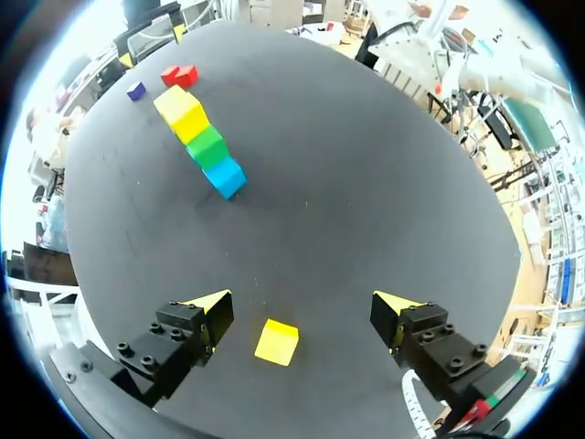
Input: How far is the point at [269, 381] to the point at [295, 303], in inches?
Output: 3.9 inches
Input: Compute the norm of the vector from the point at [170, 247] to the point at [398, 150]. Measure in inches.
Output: 12.3 inches
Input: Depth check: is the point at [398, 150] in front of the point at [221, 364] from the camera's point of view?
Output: no
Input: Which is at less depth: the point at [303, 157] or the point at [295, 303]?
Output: the point at [295, 303]
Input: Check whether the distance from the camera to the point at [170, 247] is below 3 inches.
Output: no
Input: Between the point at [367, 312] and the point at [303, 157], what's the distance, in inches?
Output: 7.3 inches
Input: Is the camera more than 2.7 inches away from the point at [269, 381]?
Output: yes
